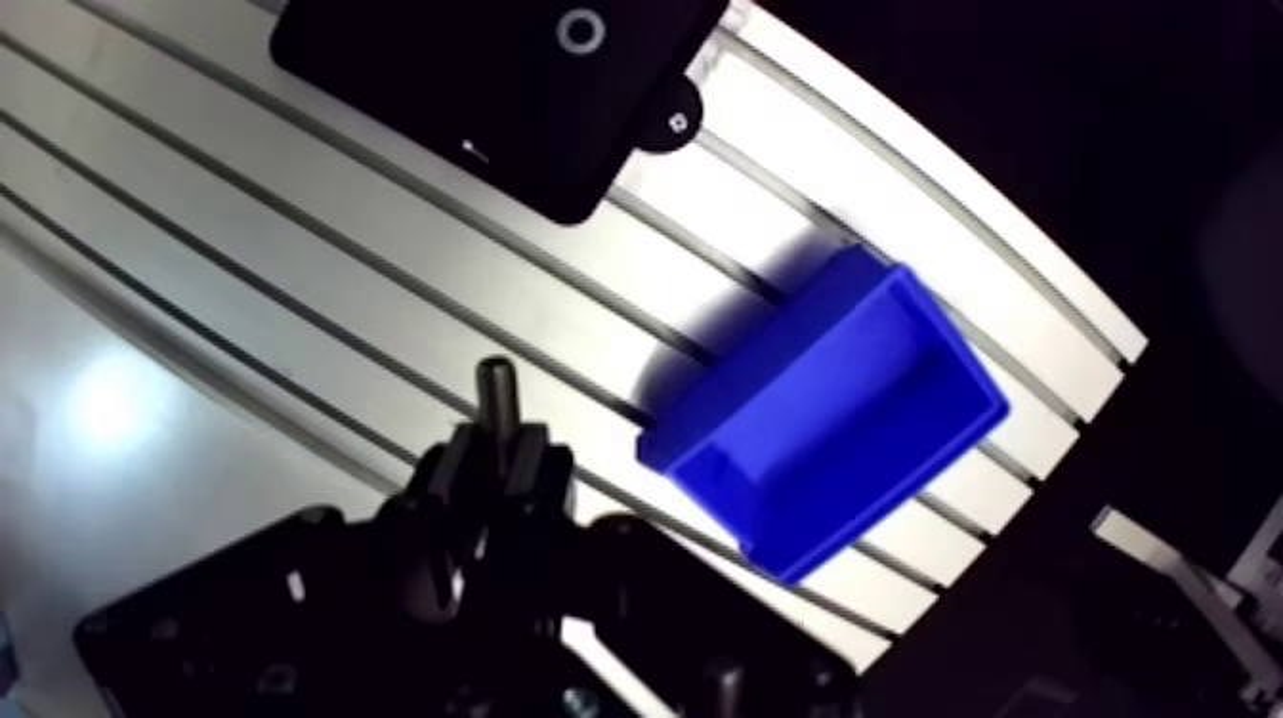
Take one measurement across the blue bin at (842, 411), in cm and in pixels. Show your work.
Actual span ≈ 12.1 cm
Edges: (747, 331), (896, 505)
Span in the image = √((896 − 747)² + (505 − 331)²) = 229 px
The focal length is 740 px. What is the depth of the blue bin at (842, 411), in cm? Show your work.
Depth = focal length × actual span ÷ span in the image = 740 × 12.1 ÷ 229 = 39.1 cm
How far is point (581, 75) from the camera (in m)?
0.342
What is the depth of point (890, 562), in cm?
46.4
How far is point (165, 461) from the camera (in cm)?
42.8
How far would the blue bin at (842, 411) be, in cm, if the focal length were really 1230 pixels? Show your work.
Depth = focal length × actual span ÷ span in the image = 1230 × 12.1 ÷ 229 = 65.0 cm
